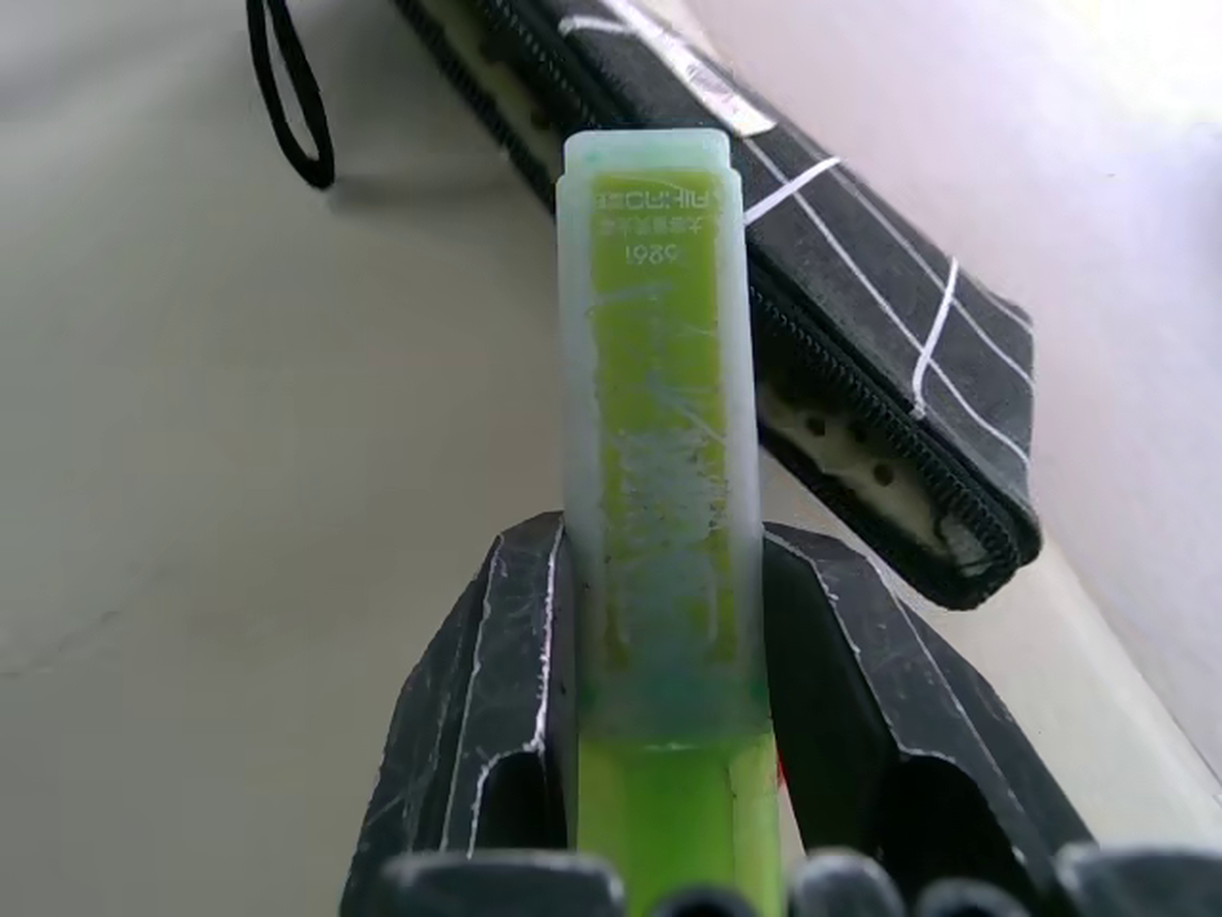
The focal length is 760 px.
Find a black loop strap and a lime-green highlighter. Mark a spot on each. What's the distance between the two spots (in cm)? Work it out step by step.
Black loop strap: at (316, 170), depth ≈ 17.2 cm
Lime-green highlighter: at (676, 749), depth ≈ 8.4 cm
Gap across the image ≈ 12.3 cm
Depth gap = 17.2 − 8.4 = 8.8 cm
Distance = √(gap across the image² + depth gap²) = √(12.3² + 8.8²) = 15.1 cm
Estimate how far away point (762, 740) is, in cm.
8.5
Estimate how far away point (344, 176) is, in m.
0.17
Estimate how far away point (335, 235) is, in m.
0.17
